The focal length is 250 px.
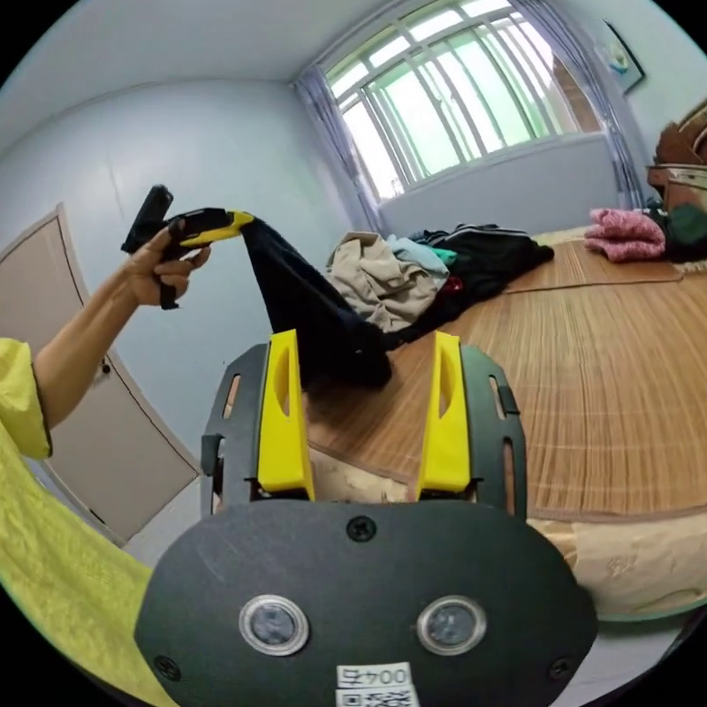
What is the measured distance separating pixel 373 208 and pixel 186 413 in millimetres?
2789

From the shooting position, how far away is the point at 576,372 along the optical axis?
376 mm

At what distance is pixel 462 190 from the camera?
76.09 inches

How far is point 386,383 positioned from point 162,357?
169.9 cm

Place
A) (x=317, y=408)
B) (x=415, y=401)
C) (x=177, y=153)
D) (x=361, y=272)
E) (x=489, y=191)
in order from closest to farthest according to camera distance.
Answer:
(x=415, y=401) → (x=317, y=408) → (x=361, y=272) → (x=177, y=153) → (x=489, y=191)

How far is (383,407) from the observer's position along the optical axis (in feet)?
1.907

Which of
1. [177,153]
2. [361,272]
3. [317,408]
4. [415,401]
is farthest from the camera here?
[177,153]

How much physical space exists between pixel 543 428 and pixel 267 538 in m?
0.455

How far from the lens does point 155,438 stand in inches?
60.63

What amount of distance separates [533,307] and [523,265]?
13.75 inches

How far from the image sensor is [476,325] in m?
0.718

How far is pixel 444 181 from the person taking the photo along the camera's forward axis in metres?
1.991

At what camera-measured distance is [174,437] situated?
158.4cm

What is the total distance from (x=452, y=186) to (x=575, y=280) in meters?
1.953

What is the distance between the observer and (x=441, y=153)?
1905mm

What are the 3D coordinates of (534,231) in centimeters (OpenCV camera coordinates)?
(168.1, -112.3, 172.4)

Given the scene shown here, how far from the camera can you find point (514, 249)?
83.0 centimetres

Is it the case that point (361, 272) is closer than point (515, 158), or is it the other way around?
point (361, 272)

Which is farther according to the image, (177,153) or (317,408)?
(177,153)

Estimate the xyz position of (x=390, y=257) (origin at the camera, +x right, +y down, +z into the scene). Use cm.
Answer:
(13.7, -36.0, 87.3)

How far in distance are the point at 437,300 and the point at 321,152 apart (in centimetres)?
282.9

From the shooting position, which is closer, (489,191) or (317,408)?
(317,408)

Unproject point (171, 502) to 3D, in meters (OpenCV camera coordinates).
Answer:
(-1.635, 1.343, 1.611)
